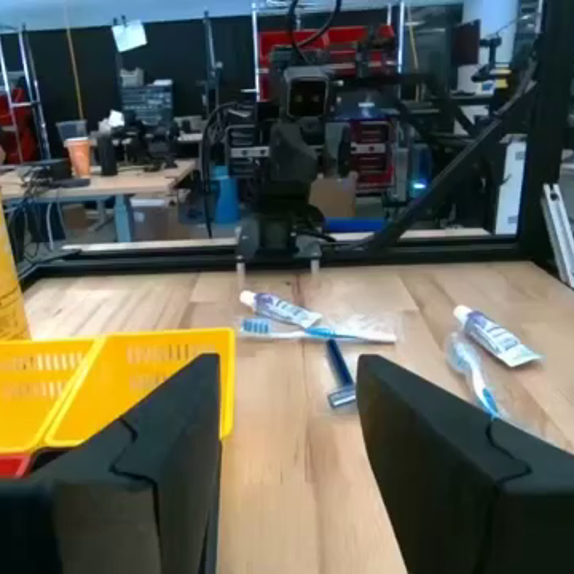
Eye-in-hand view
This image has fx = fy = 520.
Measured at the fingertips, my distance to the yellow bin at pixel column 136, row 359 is 14.0 inches.
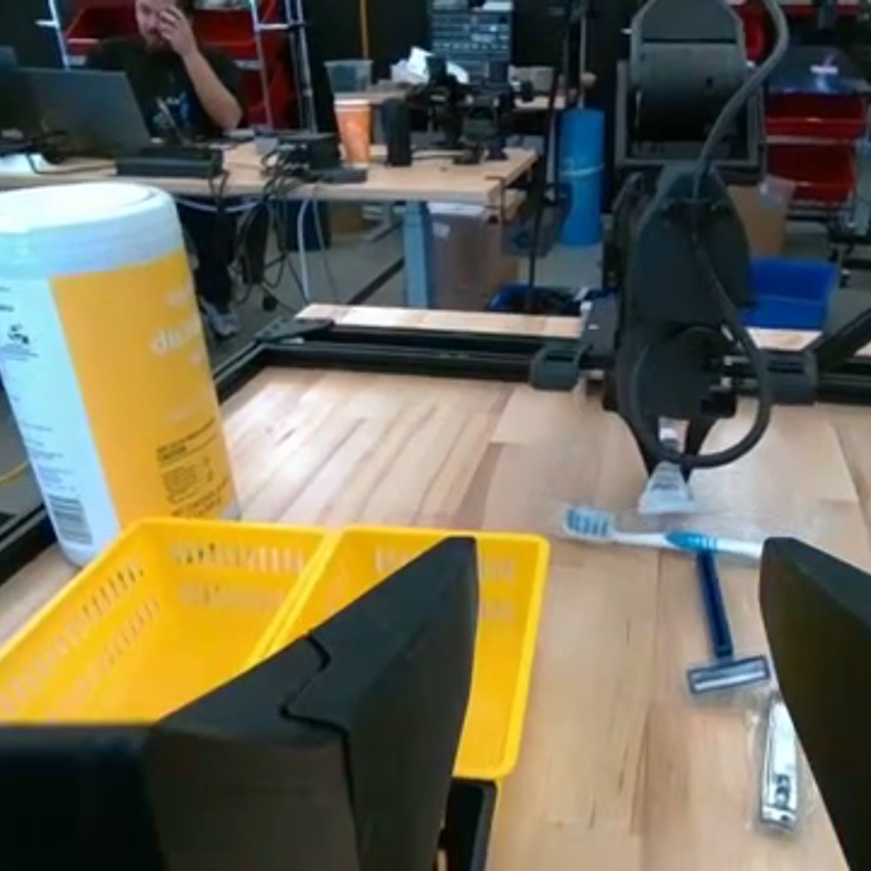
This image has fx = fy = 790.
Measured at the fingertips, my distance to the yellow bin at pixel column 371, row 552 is 13.1 inches.
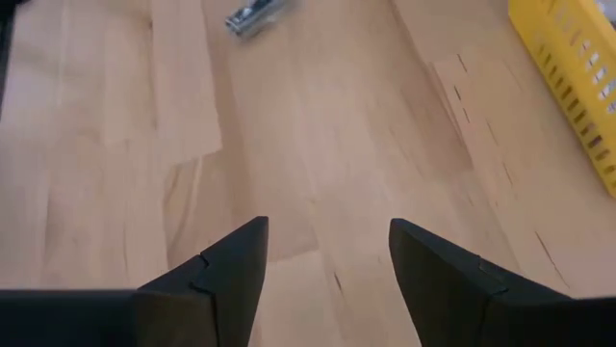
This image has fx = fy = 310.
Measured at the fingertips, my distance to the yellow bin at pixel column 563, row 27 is 5.7 inches.
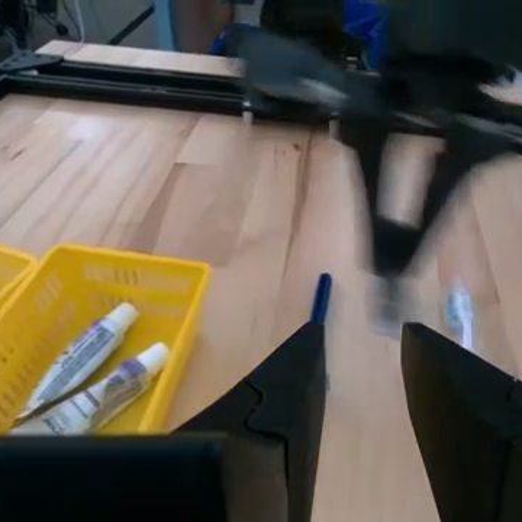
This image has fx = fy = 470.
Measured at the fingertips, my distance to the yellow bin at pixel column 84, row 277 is 11.2 inches.
